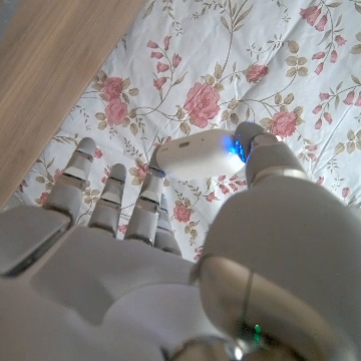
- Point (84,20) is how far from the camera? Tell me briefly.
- 31.8 centimeters, roughly.
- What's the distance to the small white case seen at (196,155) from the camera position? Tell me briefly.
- Roughly 13.5 centimeters from the viewpoint.
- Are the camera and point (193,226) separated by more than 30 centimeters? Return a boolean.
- true
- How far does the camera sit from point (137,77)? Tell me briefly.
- Roughly 48.6 centimeters from the viewpoint.
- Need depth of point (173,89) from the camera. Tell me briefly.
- Close to 49.2 centimeters.
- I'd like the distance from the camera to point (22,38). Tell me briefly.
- Point (22,38) sits about 24.6 centimeters away.
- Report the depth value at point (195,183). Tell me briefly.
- It's 54.8 centimeters away.
